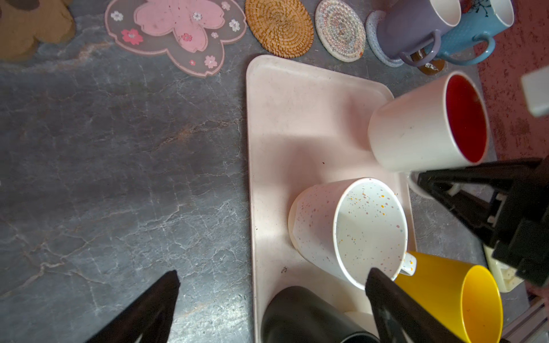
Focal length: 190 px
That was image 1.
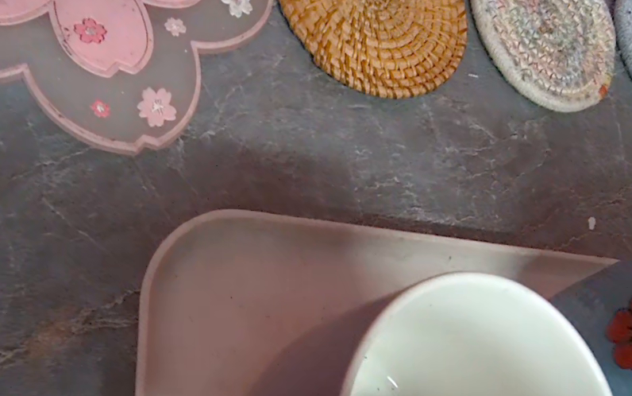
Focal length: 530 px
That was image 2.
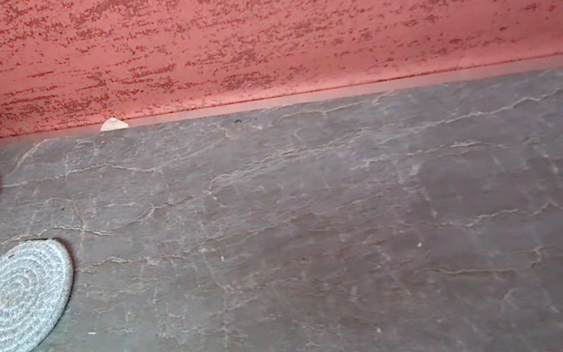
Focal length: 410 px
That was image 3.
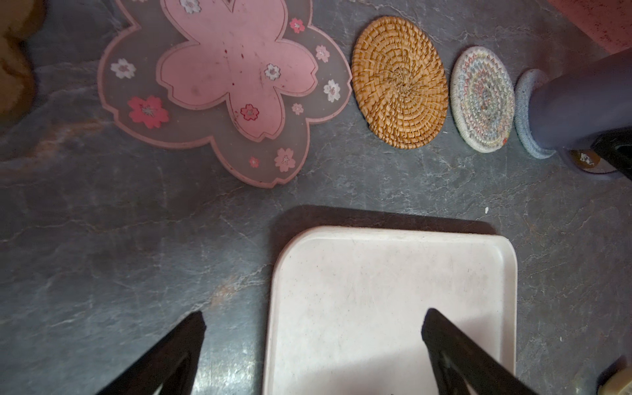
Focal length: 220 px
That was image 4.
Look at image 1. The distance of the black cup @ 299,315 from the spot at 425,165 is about 19.4 centimetres.
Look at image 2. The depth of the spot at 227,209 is 19.3 centimetres.
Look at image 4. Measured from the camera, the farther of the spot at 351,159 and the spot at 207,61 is the spot at 351,159.
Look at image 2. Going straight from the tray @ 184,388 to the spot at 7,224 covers 7.9 centimetres.
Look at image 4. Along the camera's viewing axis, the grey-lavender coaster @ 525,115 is 27.0 centimetres out.
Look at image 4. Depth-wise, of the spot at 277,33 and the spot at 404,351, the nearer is the spot at 277,33.
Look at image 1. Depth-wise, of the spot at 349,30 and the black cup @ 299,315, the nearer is the black cup @ 299,315.
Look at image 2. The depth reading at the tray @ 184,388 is 17.7 centimetres.
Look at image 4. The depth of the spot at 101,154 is 11.7 centimetres.
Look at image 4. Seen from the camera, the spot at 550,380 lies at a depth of 29.3 centimetres.
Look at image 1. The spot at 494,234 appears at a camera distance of 16.5 centimetres.
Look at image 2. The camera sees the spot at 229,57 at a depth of 23.5 centimetres.
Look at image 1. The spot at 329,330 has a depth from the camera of 15.8 centimetres.
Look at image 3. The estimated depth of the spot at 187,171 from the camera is 37.7 centimetres.
